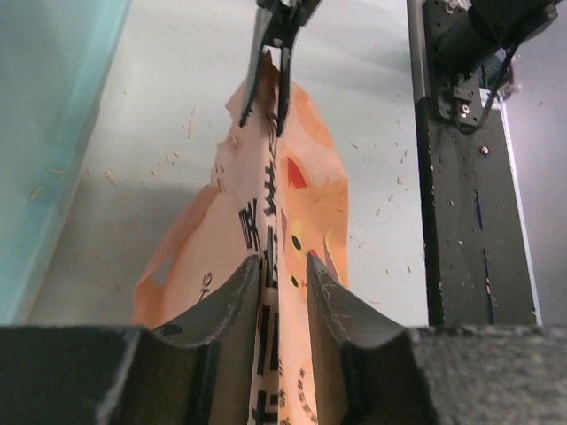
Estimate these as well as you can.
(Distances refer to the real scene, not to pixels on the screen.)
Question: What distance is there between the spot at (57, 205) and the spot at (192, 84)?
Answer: About 8 inches, straight-line.

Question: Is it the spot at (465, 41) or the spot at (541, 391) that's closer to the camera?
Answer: The spot at (541, 391) is closest.

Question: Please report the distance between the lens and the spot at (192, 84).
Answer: The camera is 14 inches from the spot at (192, 84).

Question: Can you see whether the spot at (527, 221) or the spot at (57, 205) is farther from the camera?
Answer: The spot at (527, 221), it's more distant.

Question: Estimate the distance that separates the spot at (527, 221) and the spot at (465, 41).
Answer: roughly 9 inches

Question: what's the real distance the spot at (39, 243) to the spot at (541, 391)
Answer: My estimate is 9 inches.

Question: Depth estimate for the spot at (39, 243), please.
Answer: 7 inches, roughly.

